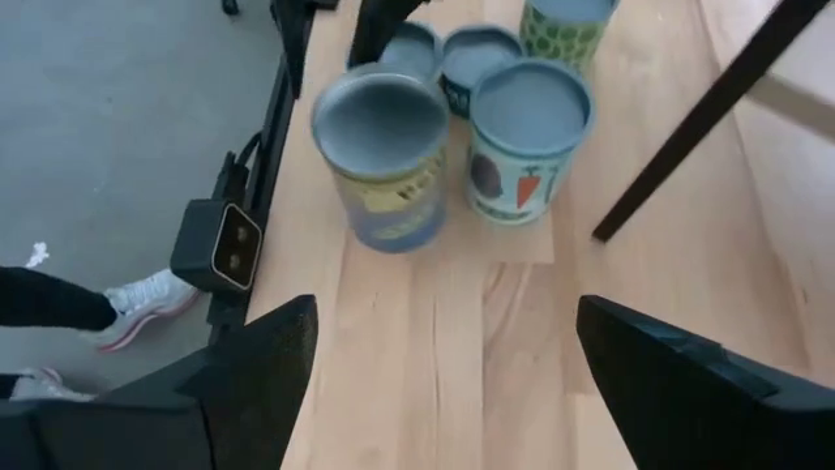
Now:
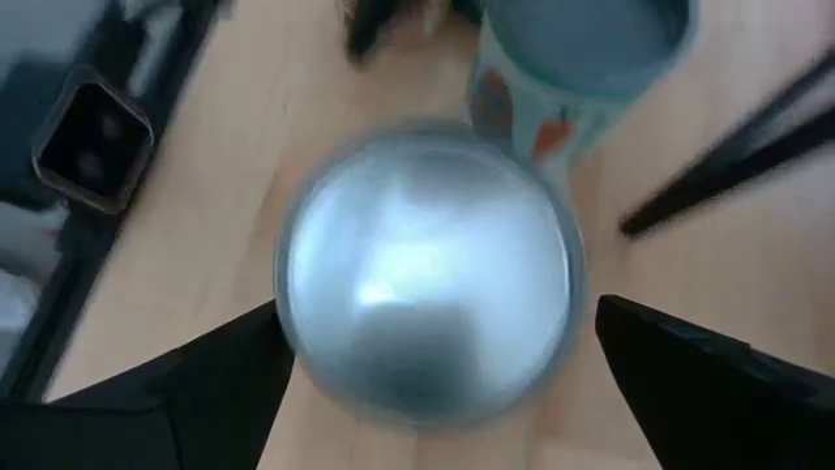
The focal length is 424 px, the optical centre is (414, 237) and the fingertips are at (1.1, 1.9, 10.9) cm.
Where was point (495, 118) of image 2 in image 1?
[489, 181]
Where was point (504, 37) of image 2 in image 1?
[481, 131]
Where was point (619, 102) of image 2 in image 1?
[563, 157]
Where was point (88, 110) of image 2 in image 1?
[232, 226]
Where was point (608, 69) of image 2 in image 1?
[551, 139]
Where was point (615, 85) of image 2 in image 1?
[557, 148]
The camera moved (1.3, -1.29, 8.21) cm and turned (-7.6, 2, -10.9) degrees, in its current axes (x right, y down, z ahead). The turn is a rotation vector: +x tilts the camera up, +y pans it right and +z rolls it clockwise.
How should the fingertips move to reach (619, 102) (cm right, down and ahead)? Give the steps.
Same point in image 1: (563, 157)
Lens distortion: small
Corrected for the turn = (563, 157) rotated by (7.6, -2, 10.9) degrees = (569, 128)
Shift in x = 569 − 619 = -50 px
Pixels from centre = 569 − 414 = 155 px
Depth = (focal length × move right − pixels from centre × move ahead) ÷ shift = (424 × 1.3 − 155 × 8.21) ÷ (-50) = (551.2 − 1272.55) ÷ (-50) = -721.35 ÷ (-50) = 14.4 cm
Right of the camera = (x − centre x) × depth ÷ focal length = (619 − 414) × 14.4 ÷ 424 = 7.0 cm
Down from the camera = (y − centre y) × depth ÷ focal length = (102 − 237) × 14.4 ÷ 424 = -4.6 cm
Offset = (right, down, depth) − fingertips = (7.0, -4.6, 14.4) − (1.1, 1.9, 10.9) = (5.9, -6.5, 3.5) cm
Between the fingers? no
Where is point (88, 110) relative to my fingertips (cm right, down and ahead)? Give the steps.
Same point in image 1: (232, 226)
Lens distortion: small
Corrected for the turn = (232, 226) rotated by (7.6, -2, 10.9) degrees = (222, 132)
Shift in x = 222 − 88 = 134 px
Pixels from centre = 222 − 414 = -192 px
Depth = (focal length × move right − pixels from centre × move ahead) ÷ shift = (424 × 1.3 − (-192) × 8.21) ÷ 134 = (551.2 − (-1576.32)) ÷ 134 = 2127.52 ÷ 134 = 15.9 cm
Right of the camera ≈ -12.4 cm
Down from the camera ≈ -4.8 cm
Offset = (right, down, depth) − fingertips = (-12.4, -4.8, 15.9) − (1.1, 1.9, 10.9) = (-13.5, -6.7, 5.0) cm
Between the fingers? no
